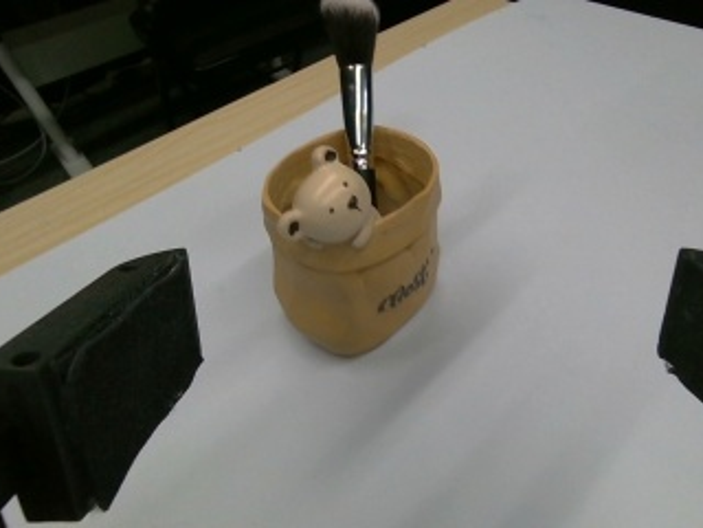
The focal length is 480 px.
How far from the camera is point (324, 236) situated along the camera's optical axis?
0.168 metres

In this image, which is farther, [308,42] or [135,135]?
[135,135]

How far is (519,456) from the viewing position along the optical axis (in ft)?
0.619

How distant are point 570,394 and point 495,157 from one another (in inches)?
6.99

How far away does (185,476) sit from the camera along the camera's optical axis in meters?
0.203

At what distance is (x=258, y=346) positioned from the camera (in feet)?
0.793

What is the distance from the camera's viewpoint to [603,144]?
319 mm

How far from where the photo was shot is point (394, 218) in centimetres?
18.3

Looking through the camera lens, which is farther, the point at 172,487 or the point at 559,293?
the point at 559,293

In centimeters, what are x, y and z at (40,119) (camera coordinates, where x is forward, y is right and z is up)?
(140.5, -86.1, 40.1)

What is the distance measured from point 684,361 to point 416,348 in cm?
15.0

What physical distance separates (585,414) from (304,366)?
0.422ft

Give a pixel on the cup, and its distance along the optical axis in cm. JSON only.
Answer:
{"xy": [354, 258], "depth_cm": 18.6}

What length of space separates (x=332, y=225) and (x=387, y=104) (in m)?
0.248

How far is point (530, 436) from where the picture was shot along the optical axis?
19.3 centimetres

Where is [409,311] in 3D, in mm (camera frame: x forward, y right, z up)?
(226, 28, -23)

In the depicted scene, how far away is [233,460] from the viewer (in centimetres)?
20.5

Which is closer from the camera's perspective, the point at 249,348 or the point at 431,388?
the point at 431,388
